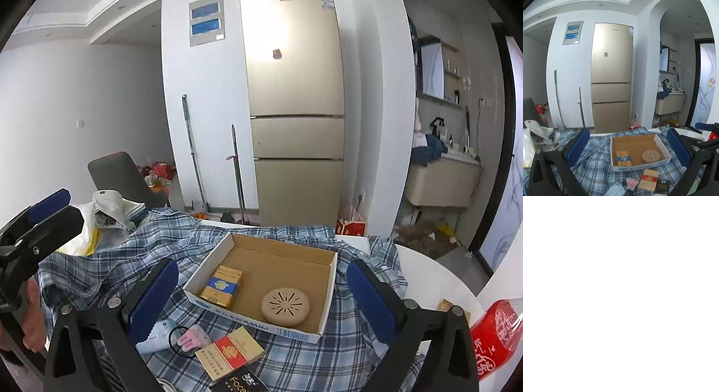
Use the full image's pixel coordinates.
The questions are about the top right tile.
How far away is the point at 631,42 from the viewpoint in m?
1.068

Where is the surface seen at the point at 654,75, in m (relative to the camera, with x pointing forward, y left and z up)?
(1.368, -0.523, 0.353)

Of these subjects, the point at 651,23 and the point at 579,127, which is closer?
the point at 651,23

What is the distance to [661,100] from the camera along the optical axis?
150.2 centimetres

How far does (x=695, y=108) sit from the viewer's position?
1.579 meters

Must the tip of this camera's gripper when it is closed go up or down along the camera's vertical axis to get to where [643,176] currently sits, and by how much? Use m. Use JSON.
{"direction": "down", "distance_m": 0.230}

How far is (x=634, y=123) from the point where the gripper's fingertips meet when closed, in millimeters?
1576

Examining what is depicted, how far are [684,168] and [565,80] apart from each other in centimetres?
182.9

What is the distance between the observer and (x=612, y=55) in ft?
3.477

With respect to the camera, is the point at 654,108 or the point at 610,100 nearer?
the point at 610,100

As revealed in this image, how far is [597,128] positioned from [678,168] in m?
1.167

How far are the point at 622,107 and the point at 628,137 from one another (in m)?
0.832

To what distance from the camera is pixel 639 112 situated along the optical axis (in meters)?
1.605

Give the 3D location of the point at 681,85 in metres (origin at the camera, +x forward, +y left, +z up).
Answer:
(1.924, -1.468, 0.320)

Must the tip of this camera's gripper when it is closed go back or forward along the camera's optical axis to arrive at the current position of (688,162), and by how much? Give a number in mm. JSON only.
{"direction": "back", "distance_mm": 83}

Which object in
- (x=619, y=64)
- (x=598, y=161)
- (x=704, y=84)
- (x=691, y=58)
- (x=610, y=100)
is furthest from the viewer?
(x=691, y=58)

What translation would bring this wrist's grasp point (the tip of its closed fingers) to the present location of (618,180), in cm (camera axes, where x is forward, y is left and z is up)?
(9.7, 2.8, -24.6)

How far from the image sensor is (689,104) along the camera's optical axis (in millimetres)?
1726

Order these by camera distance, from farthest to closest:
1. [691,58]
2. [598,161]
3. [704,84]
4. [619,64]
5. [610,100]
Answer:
1. [691,58]
2. [704,84]
3. [610,100]
4. [619,64]
5. [598,161]

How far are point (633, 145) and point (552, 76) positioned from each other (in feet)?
5.633

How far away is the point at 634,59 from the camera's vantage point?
1678 mm

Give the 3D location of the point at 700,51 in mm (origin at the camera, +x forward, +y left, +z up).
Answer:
(1265, -1715, 1051)

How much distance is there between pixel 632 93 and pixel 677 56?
5.061 feet

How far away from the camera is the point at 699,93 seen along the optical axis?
148.0 cm

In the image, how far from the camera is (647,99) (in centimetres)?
144.6

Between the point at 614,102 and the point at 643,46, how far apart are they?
102.9 cm

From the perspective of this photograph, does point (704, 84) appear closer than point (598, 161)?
No
